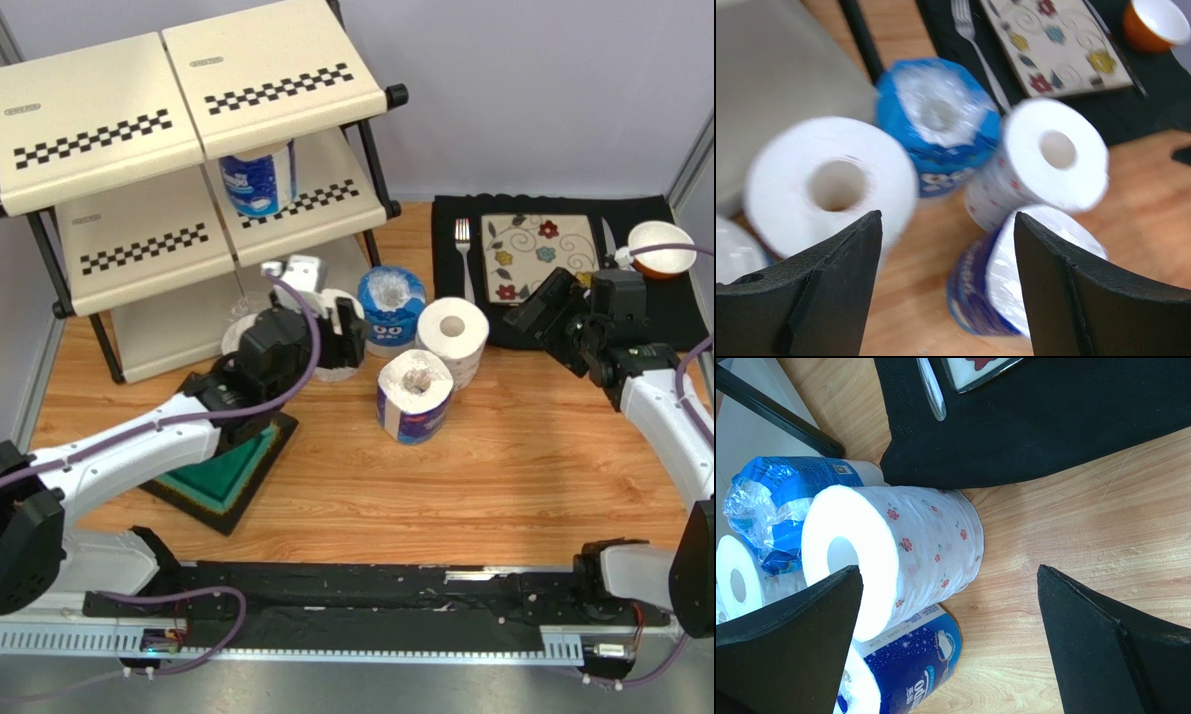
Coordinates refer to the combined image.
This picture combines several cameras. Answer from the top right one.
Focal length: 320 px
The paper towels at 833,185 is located 0.108 meters from the end effector's fingertips.
